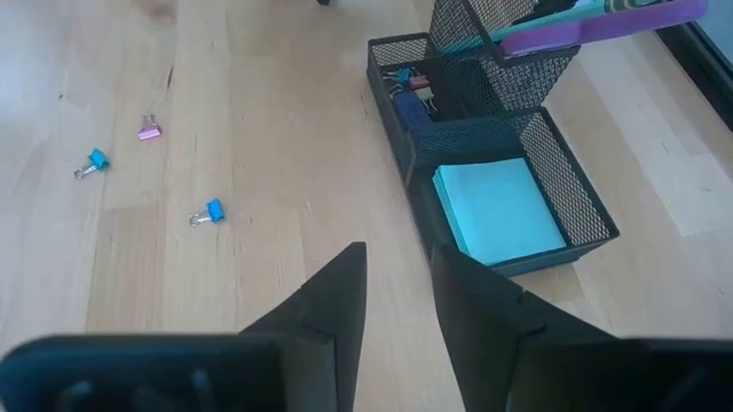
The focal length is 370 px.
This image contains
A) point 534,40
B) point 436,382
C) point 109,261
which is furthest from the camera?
point 109,261

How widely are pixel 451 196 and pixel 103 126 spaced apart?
0.907 ft

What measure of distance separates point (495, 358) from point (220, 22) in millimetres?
385

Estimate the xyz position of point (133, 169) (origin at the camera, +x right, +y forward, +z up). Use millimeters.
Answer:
(-175, 276, 27)

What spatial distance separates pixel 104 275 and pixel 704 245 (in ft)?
1.39

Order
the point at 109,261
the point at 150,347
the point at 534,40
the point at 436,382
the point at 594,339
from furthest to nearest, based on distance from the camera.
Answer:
the point at 109,261
the point at 436,382
the point at 534,40
the point at 594,339
the point at 150,347

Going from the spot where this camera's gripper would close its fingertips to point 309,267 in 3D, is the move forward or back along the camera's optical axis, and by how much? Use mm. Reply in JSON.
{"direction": "forward", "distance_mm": 141}

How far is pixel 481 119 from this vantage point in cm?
25.7

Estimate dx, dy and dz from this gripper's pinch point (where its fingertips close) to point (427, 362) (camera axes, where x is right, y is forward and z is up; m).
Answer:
(0.027, 0.118, -0.078)

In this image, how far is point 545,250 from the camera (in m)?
0.25

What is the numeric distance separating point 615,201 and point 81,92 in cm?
44.0

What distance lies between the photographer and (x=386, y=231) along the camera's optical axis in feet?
0.87

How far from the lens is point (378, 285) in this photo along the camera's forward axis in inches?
9.72

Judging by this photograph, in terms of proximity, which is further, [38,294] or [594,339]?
[38,294]

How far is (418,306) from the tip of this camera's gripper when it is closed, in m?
0.14

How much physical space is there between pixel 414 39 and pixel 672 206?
244mm

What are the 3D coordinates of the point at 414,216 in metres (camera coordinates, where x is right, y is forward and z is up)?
(0.035, 0.271, -0.008)

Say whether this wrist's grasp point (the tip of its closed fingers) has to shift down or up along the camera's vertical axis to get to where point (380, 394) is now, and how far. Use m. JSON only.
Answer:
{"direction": "down", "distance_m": 0.093}

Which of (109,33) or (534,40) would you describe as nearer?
(534,40)

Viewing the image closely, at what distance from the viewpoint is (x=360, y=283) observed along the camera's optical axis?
89mm

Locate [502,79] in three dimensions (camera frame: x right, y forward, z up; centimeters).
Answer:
(9.1, 24.8, 8.5)

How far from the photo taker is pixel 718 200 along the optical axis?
0.29 metres

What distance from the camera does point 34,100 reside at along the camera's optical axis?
0.30 meters

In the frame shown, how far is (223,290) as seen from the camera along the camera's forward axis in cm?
24.0

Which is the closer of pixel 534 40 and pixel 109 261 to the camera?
pixel 534 40

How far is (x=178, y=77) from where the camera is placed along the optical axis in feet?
1.04

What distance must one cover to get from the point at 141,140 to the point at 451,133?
23.7 centimetres
